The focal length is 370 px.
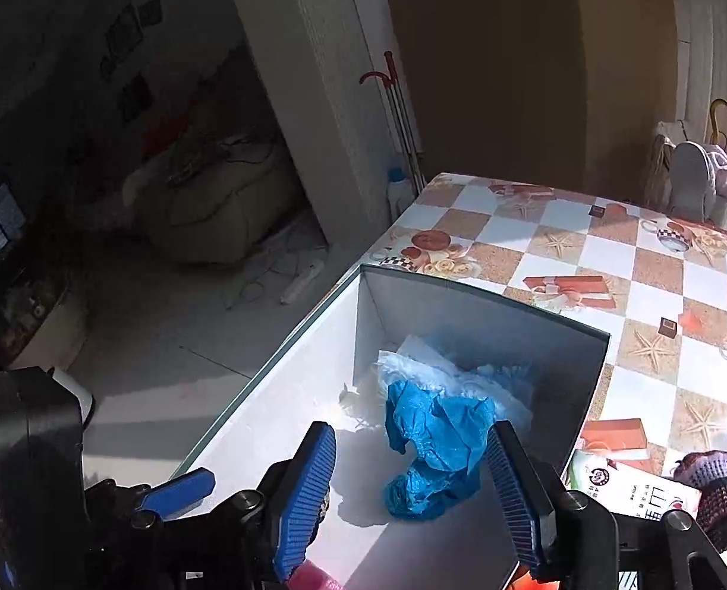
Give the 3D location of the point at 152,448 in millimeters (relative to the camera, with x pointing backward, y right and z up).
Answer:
(-1085, -782, -518)

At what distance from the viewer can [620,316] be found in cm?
29.7

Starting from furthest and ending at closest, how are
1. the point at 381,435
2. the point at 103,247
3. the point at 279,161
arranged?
the point at 103,247, the point at 279,161, the point at 381,435

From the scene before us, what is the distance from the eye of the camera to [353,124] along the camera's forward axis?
3.872 ft

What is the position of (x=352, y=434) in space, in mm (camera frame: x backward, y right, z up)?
(-299, -11, -119)

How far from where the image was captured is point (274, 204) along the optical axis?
1.54 m

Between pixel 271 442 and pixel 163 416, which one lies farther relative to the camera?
pixel 163 416

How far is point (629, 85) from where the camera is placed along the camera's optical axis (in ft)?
2.26

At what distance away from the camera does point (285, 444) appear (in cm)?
28.3

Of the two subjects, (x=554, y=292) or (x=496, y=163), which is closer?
(x=554, y=292)

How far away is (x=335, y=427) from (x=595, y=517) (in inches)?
10.66

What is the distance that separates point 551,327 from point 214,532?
21.7 centimetres

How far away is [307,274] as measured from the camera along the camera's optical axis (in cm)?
148.6

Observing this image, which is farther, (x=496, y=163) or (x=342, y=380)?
(x=496, y=163)

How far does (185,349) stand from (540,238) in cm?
141.2

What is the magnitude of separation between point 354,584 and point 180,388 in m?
1.26

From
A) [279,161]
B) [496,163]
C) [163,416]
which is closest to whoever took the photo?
[496,163]

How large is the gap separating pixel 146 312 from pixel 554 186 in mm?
1944

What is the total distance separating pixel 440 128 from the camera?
1132 millimetres

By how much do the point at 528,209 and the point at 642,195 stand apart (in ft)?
2.06

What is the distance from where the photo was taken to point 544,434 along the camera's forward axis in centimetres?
24.1

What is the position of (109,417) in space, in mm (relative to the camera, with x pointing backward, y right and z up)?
(-1269, -1139, -490)

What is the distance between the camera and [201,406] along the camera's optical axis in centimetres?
114.9
